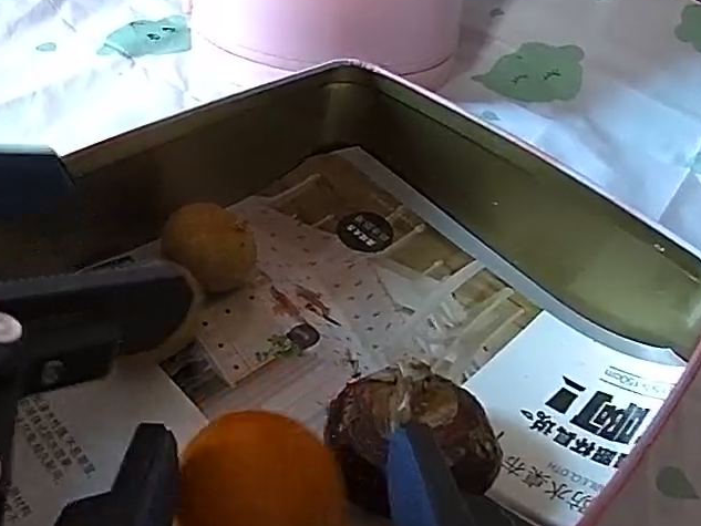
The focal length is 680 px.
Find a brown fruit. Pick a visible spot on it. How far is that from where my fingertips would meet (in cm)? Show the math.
Where the fingertips would meet: at (284, 455), depth: about 12.9 cm
Brown fruit: at (205, 237), depth: about 18.8 cm
Ahead = object depth - fingertip depth = 18.8 - 12.9 = 5.9 cm
Right of the fingertips: about -2.2 cm
Down from the fingertips: about -4.5 cm
Distance = sqrt(ahead^2 + right^2 + down^2) = sqrt(5.9^2 + (-2.2)^2 + (-4.5)^2) = 7.7 cm
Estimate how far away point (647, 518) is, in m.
0.151
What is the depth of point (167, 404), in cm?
17.0
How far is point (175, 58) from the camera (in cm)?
32.4
